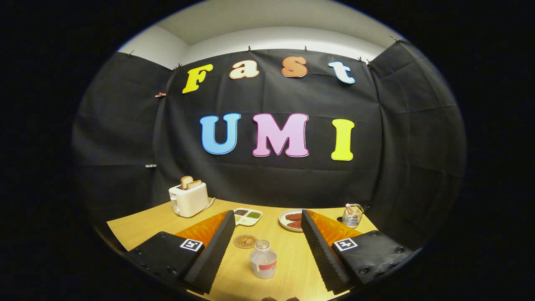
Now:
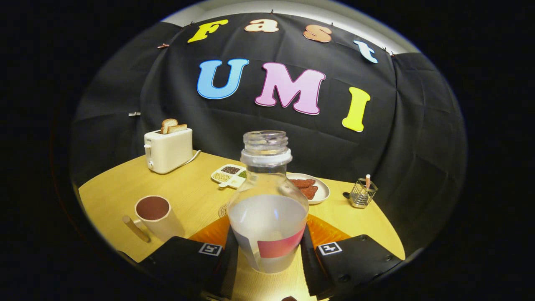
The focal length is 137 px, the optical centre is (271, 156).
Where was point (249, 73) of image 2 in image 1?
[243, 126]
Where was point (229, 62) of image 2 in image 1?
[224, 117]
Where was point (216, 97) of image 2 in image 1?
[220, 152]
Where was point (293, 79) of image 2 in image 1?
[281, 127]
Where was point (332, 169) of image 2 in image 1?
[332, 198]
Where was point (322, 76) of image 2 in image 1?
[306, 117]
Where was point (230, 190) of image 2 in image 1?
[241, 226]
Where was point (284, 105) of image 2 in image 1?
[277, 153]
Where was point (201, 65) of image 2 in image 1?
[201, 121]
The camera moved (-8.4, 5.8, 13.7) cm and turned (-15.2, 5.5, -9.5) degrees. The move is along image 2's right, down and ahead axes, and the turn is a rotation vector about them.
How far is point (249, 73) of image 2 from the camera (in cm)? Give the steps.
Match in image 1: (243, 126)
Lens distortion: too large to triangulate
Depth by eye: about 60.3 cm
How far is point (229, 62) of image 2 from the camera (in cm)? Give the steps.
Match in image 1: (224, 117)
Lens distortion: too large to triangulate
Depth by eye: about 57.9 cm
